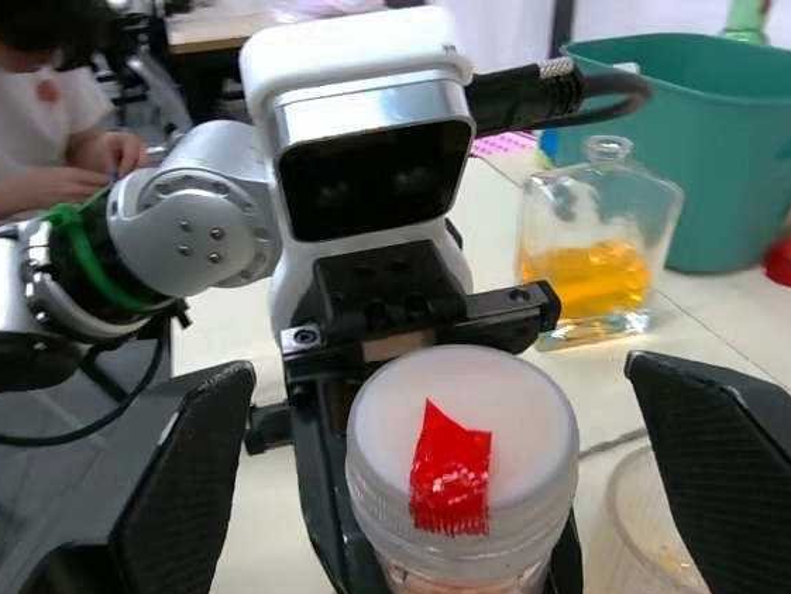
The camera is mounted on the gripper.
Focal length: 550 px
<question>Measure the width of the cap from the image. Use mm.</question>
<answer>About 38 mm.</answer>
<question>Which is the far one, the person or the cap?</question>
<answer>The person.</answer>
